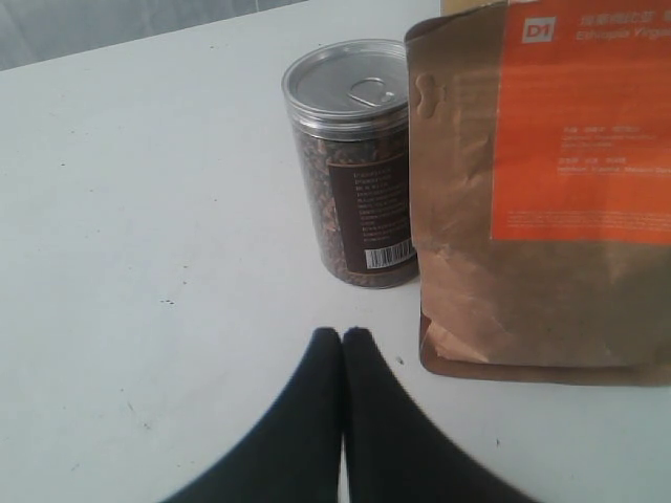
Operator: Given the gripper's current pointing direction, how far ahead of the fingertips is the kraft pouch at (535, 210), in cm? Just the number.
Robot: 8.3
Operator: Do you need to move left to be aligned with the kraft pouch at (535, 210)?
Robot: No
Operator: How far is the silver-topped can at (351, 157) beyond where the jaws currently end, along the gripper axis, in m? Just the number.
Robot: 0.134
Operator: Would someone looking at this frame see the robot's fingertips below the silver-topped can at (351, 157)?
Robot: Yes
